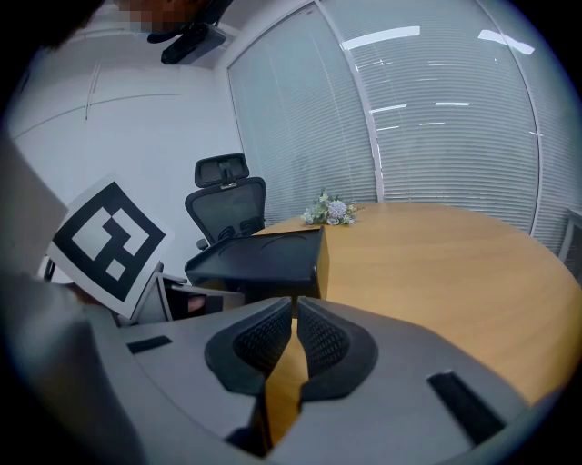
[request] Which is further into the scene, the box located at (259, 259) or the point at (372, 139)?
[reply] point at (372, 139)
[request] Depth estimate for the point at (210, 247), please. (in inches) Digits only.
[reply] 9.9
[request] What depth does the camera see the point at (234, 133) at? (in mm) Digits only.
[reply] 1104
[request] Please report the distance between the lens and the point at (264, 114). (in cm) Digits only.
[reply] 85.8
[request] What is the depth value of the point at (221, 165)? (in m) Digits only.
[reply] 0.613
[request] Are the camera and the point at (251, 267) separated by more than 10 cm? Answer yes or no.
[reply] yes
